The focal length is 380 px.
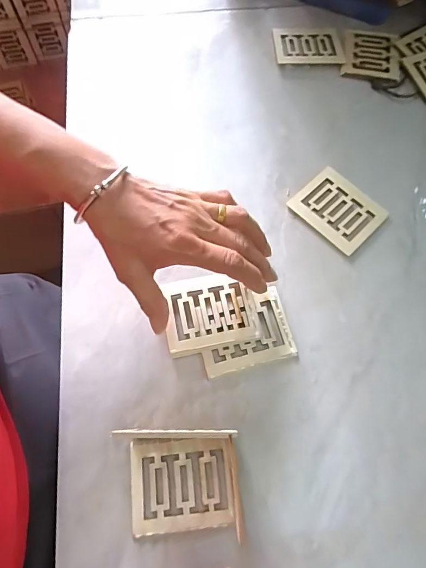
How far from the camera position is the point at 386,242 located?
367 mm

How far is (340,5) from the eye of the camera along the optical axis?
1.551ft

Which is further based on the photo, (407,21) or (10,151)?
(407,21)

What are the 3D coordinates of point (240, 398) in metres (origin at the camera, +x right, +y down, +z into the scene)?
(0.024, 0.097, 0.318)

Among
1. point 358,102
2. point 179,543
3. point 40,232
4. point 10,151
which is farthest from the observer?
point 40,232

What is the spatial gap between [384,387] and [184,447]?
17.3 cm

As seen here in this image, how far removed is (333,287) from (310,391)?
9.9cm

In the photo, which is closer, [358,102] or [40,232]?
[358,102]

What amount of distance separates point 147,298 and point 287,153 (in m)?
0.228

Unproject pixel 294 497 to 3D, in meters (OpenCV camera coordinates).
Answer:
(0.063, 0.163, 0.290)

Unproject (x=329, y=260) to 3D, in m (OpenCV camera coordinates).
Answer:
(0.112, -0.023, 0.363)

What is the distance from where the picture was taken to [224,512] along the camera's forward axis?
283 mm

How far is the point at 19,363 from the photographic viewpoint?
0.321 m

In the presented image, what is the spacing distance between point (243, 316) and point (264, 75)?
293 millimetres

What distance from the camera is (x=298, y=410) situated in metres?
0.312

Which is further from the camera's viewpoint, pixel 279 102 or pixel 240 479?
pixel 279 102

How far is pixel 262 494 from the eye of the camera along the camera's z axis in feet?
0.953

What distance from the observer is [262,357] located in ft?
1.061

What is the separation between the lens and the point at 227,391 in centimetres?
31.9

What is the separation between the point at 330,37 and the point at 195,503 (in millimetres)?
526

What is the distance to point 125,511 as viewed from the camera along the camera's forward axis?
28.2 cm

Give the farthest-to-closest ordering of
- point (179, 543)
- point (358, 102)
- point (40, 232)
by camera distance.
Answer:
point (40, 232), point (358, 102), point (179, 543)

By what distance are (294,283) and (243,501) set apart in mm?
188
